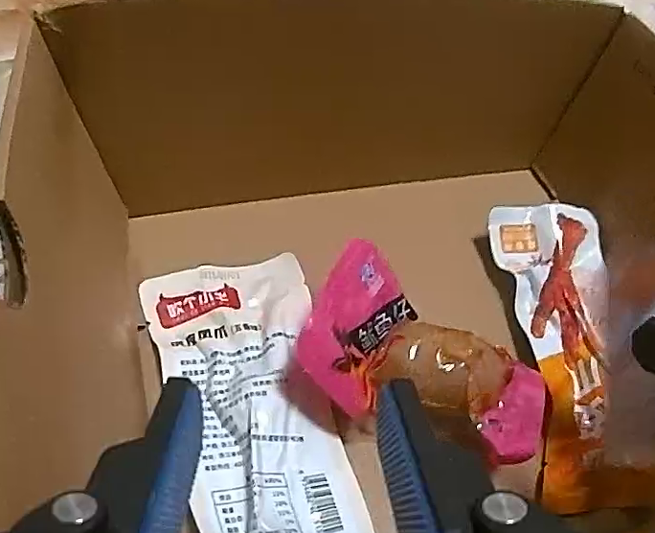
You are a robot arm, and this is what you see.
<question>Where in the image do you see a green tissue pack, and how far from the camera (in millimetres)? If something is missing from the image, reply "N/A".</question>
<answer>N/A</answer>
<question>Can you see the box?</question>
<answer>yes</answer>
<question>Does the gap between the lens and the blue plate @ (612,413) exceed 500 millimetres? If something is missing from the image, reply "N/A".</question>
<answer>N/A</answer>
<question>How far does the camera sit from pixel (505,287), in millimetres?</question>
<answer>I'd estimate 305 millimetres.</answer>
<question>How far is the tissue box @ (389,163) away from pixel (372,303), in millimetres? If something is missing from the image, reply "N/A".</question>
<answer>N/A</answer>
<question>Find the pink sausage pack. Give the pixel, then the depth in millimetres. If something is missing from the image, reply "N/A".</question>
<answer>(408,347), 238 millimetres</answer>
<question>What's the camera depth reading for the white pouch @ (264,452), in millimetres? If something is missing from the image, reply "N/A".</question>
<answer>Somewhere near 217 millimetres.</answer>
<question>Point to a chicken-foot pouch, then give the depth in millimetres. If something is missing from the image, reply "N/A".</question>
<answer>(561,318), 280 millimetres</answer>
